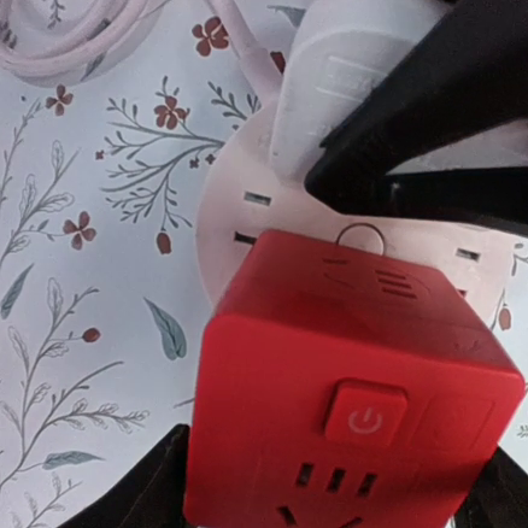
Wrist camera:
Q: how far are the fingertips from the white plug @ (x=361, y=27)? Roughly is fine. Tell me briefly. Right now, the white plug @ (x=361, y=27) is 9 cm from the gripper tips.
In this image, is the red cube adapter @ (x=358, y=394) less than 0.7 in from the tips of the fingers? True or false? false
